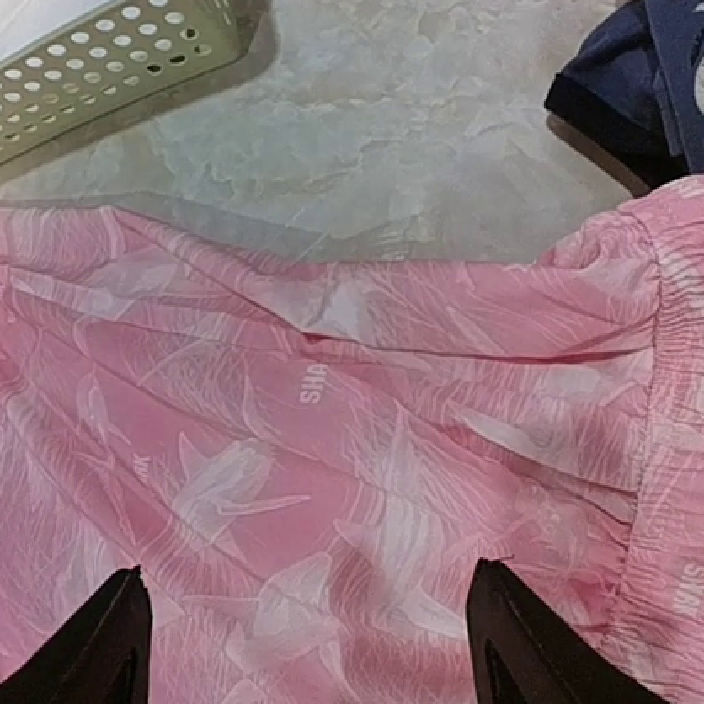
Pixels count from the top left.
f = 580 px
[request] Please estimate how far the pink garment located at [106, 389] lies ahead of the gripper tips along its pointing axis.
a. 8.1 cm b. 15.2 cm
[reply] b
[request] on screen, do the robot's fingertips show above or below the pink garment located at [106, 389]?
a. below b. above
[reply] a
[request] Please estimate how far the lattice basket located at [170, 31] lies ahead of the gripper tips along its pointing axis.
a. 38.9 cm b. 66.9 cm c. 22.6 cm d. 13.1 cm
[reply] c
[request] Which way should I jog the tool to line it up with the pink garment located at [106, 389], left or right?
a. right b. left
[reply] b
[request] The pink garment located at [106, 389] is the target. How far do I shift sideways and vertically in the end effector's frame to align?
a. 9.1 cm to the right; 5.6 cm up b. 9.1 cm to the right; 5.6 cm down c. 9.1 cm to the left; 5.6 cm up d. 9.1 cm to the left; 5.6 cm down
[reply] d
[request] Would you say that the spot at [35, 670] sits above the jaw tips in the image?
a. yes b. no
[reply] b
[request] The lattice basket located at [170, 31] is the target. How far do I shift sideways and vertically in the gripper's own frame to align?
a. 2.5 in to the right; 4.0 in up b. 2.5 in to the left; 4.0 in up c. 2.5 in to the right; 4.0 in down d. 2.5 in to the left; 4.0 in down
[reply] b
